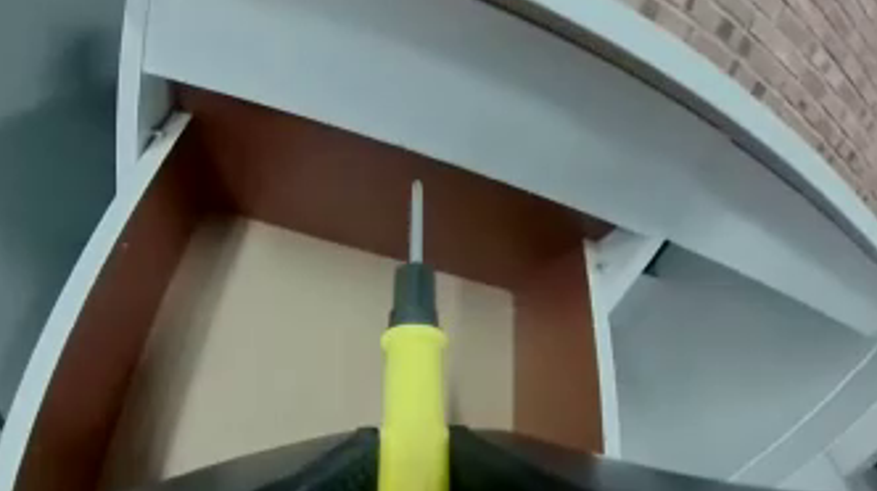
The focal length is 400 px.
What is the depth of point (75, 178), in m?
0.40
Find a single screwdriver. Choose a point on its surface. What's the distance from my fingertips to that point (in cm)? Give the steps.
Where the fingertips would meet: at (427, 423), depth ≈ 11.0 cm
Single screwdriver: at (408, 452), depth ≈ 9.4 cm
Ahead = object depth - fingertip depth = 9.4 - 11.0 = -1.6 cm
Right of the fingertips ≈ -0.6 cm
Down from the fingertips ≈ 0.0 cm
Straight-line distance = sqrt(ahead^2 + right^2 + down^2) = sqrt((-1.6)^2 + (-0.6)^2 + 0.0^2) = 1.7 cm
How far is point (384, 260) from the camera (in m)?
0.32
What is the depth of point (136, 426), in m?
0.21
